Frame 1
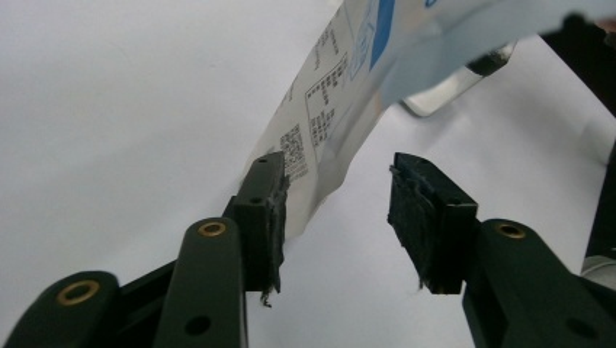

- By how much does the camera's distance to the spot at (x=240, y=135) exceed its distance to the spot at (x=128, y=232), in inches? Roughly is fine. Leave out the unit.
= 2
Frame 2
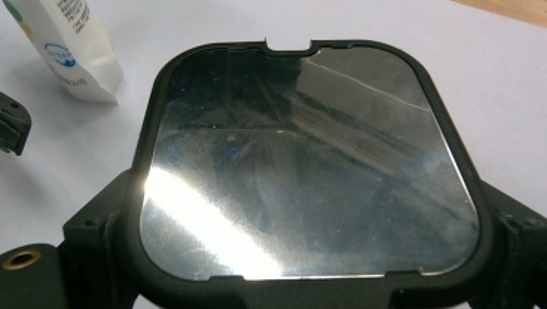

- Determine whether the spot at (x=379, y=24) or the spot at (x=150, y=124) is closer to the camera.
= spot at (x=150, y=124)
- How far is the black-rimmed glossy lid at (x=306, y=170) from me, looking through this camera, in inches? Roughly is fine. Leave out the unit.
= 3
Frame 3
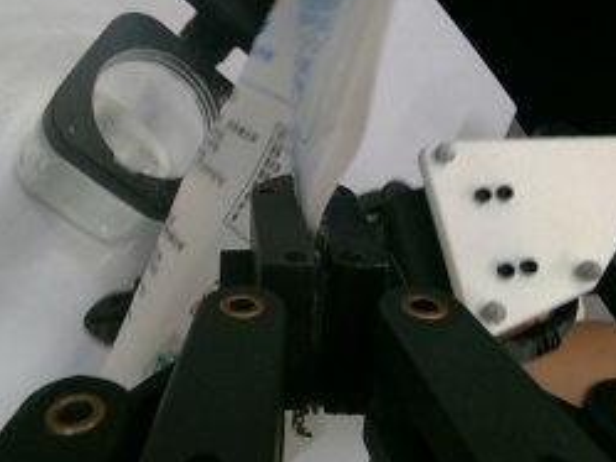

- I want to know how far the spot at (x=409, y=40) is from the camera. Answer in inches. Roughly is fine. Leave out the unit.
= 19
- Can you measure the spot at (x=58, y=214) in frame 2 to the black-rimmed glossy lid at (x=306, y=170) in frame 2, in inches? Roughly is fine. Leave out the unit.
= 6
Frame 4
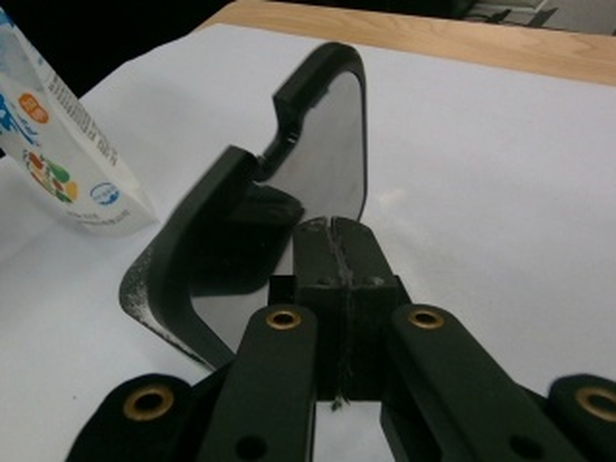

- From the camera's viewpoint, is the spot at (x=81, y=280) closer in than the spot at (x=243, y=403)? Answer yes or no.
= No.
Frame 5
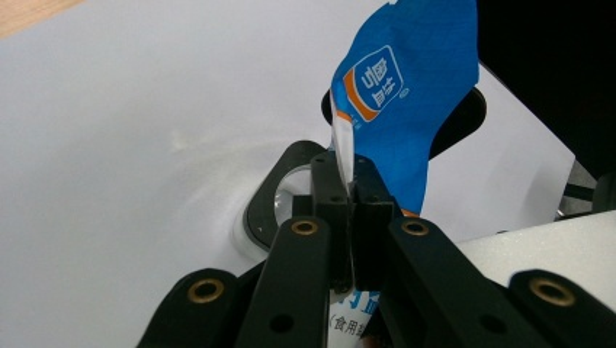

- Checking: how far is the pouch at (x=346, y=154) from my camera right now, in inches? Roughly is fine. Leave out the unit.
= 4
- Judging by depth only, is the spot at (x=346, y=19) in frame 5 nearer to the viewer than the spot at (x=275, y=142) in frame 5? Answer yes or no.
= No.
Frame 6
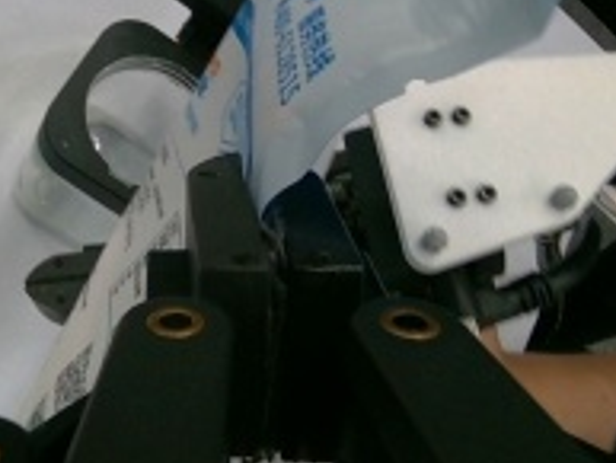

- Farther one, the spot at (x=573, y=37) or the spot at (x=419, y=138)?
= spot at (x=573, y=37)
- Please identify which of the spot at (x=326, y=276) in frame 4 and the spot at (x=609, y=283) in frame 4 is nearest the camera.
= spot at (x=326, y=276) in frame 4
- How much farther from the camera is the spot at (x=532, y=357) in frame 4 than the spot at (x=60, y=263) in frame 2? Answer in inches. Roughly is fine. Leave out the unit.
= 5
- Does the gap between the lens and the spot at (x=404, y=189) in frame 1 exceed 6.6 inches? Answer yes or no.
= No.
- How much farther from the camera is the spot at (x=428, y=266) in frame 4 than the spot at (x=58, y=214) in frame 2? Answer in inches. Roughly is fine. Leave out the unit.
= 2
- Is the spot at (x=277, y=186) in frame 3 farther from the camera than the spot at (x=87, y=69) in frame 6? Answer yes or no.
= No.
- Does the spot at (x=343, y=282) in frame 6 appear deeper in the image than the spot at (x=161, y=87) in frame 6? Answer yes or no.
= No.
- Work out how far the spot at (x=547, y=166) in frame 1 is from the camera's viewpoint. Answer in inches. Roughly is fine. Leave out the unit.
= 14
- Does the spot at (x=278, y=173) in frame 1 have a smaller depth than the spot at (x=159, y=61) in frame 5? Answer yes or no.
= Yes.
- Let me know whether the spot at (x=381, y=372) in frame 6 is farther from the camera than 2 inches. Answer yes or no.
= Yes.
